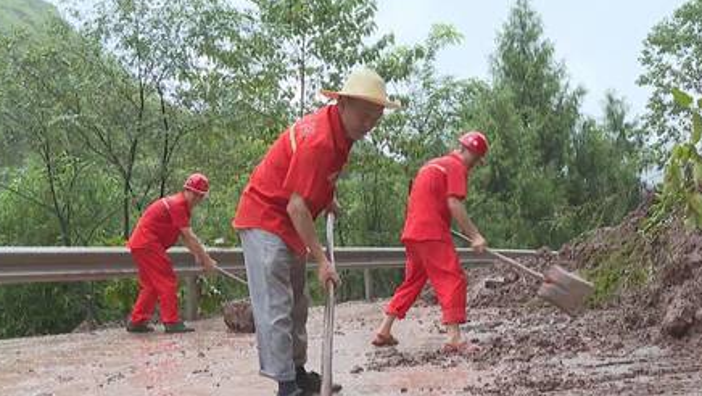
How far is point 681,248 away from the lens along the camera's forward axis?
25.7 ft

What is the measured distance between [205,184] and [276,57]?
12.2 metres

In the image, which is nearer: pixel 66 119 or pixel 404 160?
pixel 66 119

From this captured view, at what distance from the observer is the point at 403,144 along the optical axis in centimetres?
2653

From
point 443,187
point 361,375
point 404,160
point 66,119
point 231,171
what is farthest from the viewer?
point 404,160

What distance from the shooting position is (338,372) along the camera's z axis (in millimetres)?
6281

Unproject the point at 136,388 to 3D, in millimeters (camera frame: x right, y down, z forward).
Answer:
(-1414, 1260, 5750)

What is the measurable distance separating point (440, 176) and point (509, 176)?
80.9ft

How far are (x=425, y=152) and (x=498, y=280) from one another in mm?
15242

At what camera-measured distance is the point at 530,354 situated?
264 inches

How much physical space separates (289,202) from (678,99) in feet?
7.30

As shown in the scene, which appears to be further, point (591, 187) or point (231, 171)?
point (591, 187)

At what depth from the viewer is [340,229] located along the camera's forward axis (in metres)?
29.5

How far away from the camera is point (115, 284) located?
481 inches

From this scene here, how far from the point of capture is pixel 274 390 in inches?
218

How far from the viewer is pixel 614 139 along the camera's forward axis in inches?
1323

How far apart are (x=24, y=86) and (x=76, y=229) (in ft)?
10.2

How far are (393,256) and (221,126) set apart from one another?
471 centimetres

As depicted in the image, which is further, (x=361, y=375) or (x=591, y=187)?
(x=591, y=187)

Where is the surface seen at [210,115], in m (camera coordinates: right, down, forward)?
(-2.83, -1.67, 17.65)

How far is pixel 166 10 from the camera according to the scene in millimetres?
16627

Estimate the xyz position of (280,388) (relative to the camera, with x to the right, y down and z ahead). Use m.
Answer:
(-0.39, 1.07, 4.84)

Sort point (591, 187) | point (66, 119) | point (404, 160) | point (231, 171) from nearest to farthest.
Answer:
point (66, 119), point (231, 171), point (404, 160), point (591, 187)
